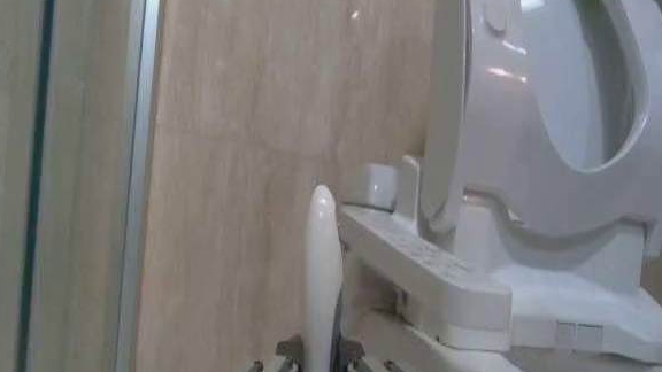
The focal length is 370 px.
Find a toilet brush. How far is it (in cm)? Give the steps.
Position in the image: (322, 287)
Opposite edges: (305, 289), (340, 290)
Apparent size = sqrt((340 - 305)^2 + (290 - 289)^2) = 35 px
True size ≈ 1.8 cm
Distance from the camera = focal length * true size / apparent size = 370 * 1.8 / 35 = 19.0 cm
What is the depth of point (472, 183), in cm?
48.7
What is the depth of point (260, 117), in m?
0.774
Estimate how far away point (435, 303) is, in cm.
31.5
